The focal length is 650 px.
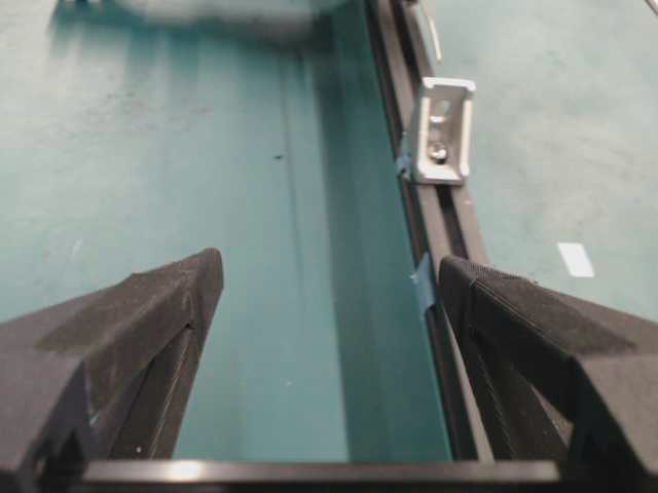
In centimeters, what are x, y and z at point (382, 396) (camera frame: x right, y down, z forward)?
(2.2, 5.2, 22.0)

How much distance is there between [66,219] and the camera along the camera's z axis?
25.1cm

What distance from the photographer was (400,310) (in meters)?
0.244

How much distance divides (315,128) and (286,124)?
0.014 m

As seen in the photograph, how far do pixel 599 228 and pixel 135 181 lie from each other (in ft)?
0.662

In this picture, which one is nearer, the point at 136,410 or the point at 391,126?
the point at 136,410

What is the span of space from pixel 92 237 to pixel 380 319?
0.369 feet

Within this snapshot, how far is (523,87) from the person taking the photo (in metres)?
0.353

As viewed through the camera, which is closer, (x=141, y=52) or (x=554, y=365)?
(x=554, y=365)

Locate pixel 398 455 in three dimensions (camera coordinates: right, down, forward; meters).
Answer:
(0.025, 0.067, 0.207)

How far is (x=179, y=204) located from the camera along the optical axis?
0.264 metres

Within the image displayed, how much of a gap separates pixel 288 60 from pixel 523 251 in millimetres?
156

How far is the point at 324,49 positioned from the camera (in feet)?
1.149

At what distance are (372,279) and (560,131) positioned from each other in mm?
148

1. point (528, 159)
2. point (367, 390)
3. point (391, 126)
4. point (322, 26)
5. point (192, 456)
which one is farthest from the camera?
point (322, 26)

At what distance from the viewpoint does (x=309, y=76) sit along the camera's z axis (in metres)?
0.333

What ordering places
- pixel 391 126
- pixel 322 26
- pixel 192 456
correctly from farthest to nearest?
pixel 322 26 > pixel 391 126 > pixel 192 456

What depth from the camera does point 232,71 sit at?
0.327 meters

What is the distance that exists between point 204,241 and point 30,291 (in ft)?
0.210

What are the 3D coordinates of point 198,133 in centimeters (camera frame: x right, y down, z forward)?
(-5.4, -4.9, 29.4)

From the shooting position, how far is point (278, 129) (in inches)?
11.92

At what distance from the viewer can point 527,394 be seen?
13.1cm
